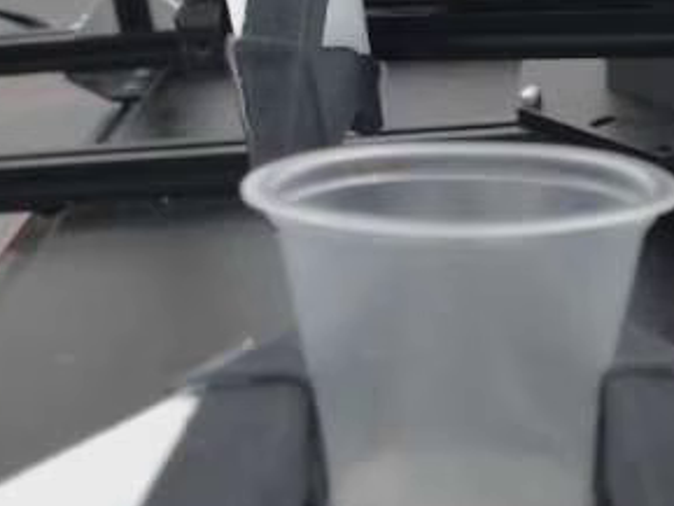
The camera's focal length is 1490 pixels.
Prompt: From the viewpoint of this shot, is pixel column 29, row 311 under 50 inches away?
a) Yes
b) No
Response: a

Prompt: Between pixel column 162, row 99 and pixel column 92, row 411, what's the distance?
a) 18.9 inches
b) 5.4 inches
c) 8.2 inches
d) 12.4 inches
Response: d

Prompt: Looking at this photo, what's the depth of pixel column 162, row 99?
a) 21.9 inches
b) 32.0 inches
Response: b

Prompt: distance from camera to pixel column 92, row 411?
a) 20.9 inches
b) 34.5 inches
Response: a

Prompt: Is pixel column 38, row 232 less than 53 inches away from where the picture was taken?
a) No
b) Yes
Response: b

